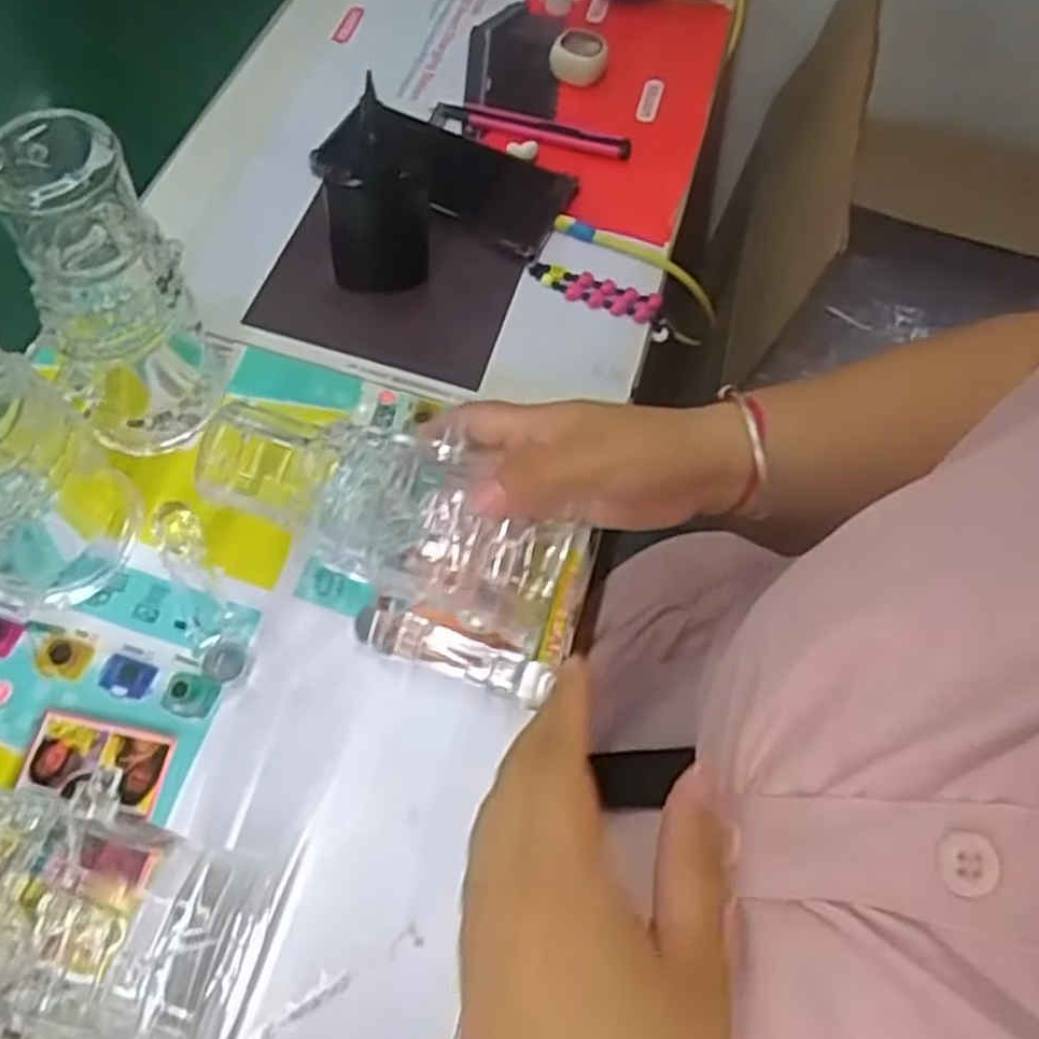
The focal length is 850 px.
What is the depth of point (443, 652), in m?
0.39
